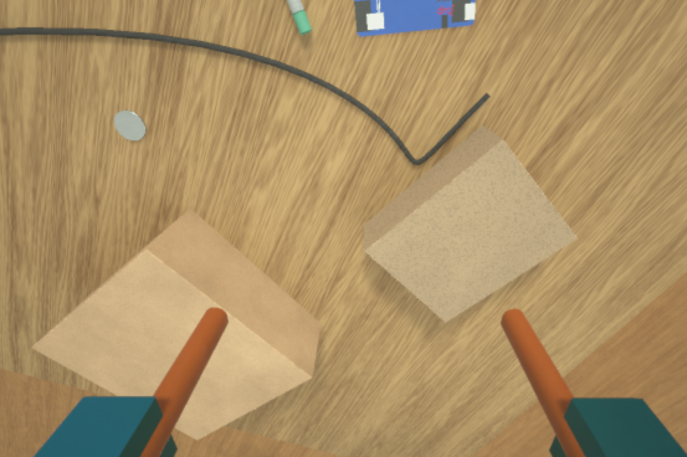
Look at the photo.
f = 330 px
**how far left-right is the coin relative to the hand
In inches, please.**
7.7 in left, roughly.

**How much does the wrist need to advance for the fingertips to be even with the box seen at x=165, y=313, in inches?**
Estimated 4.7 in.

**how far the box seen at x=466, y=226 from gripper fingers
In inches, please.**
6.5 in in a straight line.

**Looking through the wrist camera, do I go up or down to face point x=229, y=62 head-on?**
Nudge it up.

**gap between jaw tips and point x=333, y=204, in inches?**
It's 7.7 in.

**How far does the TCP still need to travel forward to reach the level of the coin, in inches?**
Approx. 7.3 in.

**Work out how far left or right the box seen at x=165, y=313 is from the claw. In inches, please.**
I'd say 6.6 in left.

